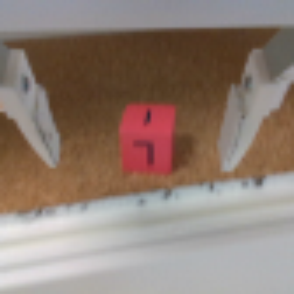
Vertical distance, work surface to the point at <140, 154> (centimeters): 2.9
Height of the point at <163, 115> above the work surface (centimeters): 4.7
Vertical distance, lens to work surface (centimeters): 19.2
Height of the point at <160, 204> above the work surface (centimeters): 0.0
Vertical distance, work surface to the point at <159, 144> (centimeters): 3.8
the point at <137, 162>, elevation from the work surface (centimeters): 2.1
